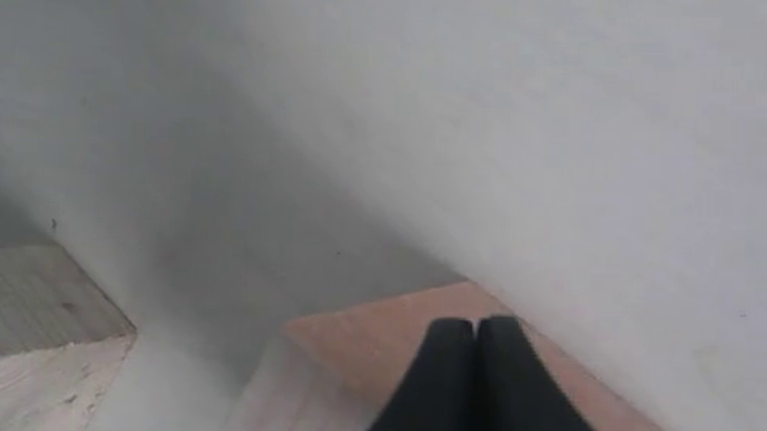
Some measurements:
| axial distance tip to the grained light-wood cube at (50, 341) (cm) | 10.0 |
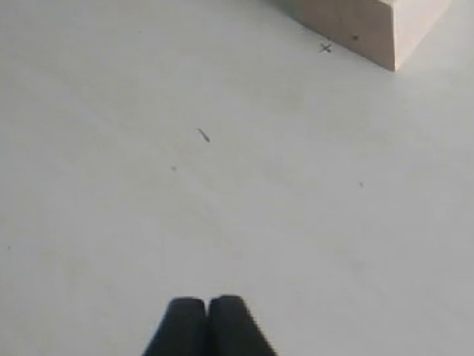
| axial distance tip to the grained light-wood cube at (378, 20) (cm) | 29.5 |
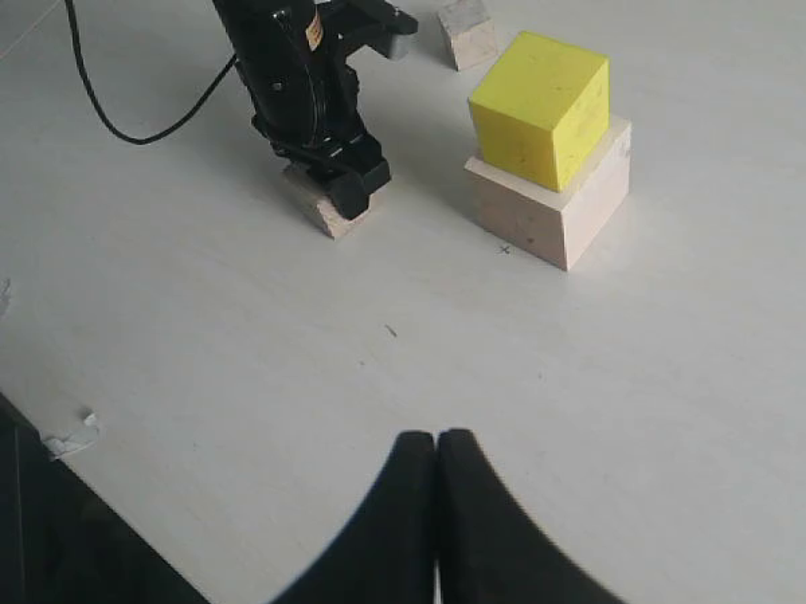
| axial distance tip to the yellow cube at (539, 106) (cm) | 29.2 |
